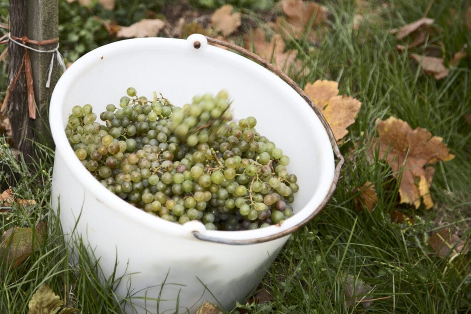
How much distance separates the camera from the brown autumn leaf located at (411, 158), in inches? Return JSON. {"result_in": 38.0}
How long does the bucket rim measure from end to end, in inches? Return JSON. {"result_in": 10.8}
